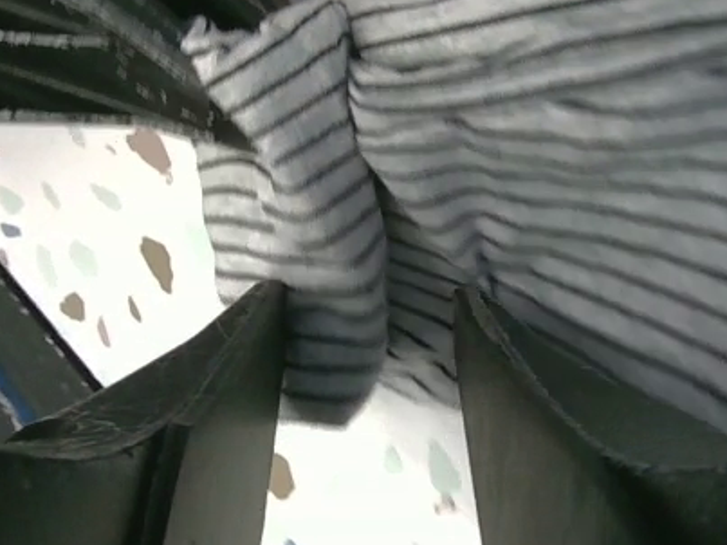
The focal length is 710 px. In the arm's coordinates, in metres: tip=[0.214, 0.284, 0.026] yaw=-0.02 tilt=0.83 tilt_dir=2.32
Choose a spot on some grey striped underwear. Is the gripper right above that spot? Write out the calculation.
Grey striped underwear: at (668, 145)
Going straight down, the gripper lands at: (368, 296)
Offset right in the picture ≈ 0.053 m
Offset up in the picture ≈ 0.037 m
Picture right, in the arm's axes = (cos(yaw), sin(yaw)) = (cos(-0.02), sin(-0.02)) = (1.000, -0.020)
Picture up, in the arm's axes = (-sin(yaw), cos(yaw)) = (0.020, 1.000)
Move = offset right × picture right + offset up × picture up = 0.053 × (1.000, -0.020) + 0.037 × (0.020, 1.000) = (0.054, 0.036) m
New position = tip + move = (0.214, 0.284) + (0.054, 0.036) = (0.268, 0.320) m
Length of the move = √(0.054² + 0.036²) = 0.065 m
Lined up (within 0.02 m)? 0.065 ≥ 0.02, so no
